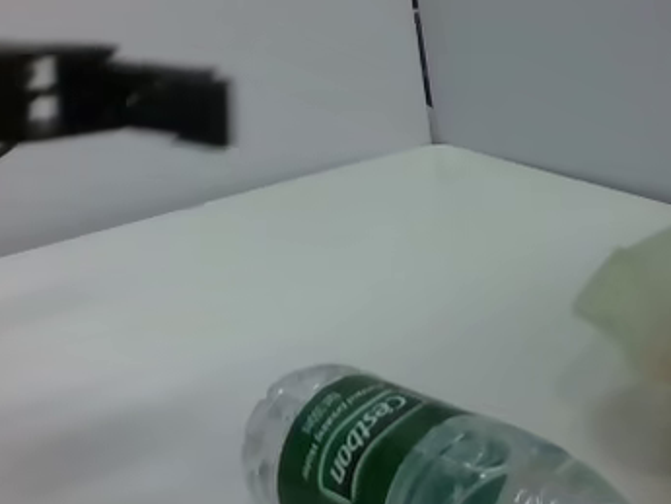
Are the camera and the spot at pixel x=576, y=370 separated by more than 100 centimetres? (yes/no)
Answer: no
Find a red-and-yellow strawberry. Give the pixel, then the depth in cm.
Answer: red-and-yellow strawberry not found
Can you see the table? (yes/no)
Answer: yes
